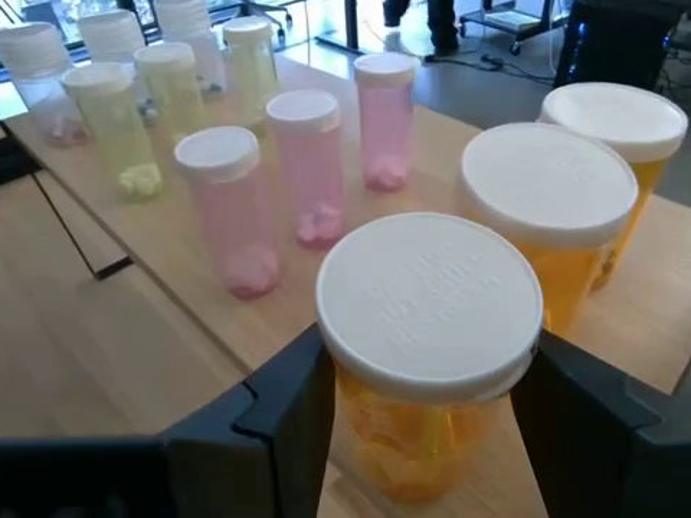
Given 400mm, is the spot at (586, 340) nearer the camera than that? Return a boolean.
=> True
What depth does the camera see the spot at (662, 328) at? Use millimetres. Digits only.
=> 161
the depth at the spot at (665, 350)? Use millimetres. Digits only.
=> 154
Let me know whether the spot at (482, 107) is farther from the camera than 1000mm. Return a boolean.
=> True
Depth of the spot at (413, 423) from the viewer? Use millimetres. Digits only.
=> 88
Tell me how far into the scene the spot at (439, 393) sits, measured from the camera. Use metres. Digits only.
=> 0.076
